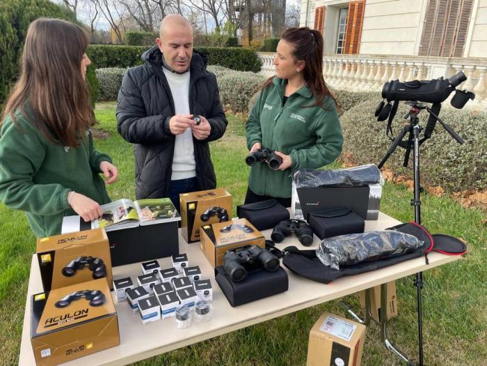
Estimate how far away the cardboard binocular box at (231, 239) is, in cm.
164.1
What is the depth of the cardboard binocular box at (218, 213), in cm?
184.1
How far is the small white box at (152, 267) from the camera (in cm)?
156.2
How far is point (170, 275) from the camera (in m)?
1.489
